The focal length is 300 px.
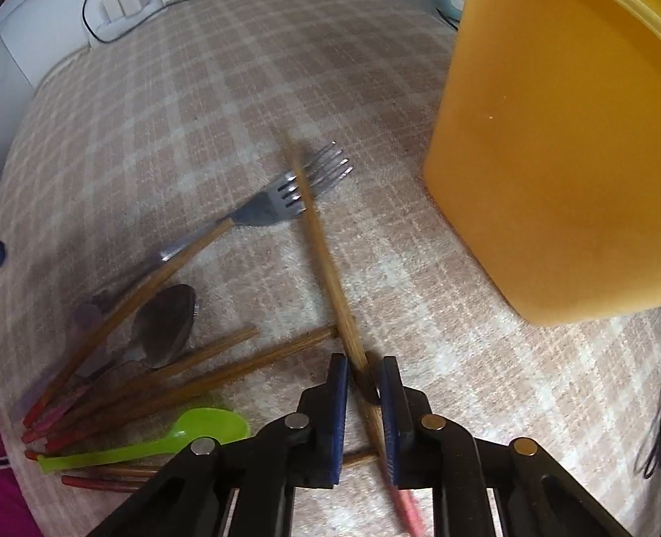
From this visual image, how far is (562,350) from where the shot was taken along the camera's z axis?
124 millimetres

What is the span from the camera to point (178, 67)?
20.3 cm

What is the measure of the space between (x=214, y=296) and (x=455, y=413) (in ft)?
0.41

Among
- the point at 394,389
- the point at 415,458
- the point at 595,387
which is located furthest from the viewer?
the point at 595,387

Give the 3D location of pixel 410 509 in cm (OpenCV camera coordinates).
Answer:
(3.3, 10.9, 10.2)

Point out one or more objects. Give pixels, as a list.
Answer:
- power strip [122,23]

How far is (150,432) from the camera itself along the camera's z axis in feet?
0.38

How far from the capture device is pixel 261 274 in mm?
141

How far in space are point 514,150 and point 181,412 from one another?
0.17 meters

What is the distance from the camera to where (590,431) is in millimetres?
106

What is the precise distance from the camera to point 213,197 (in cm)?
15.5

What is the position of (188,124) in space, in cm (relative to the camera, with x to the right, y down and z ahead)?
(-9.9, -9.9, 17.6)

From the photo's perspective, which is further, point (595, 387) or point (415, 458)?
point (595, 387)

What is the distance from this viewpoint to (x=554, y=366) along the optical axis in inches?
4.79

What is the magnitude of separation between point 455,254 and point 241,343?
0.362 feet

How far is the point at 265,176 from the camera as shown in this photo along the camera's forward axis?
158 millimetres

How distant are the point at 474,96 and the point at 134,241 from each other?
0.586 ft

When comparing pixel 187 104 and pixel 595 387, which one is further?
pixel 187 104
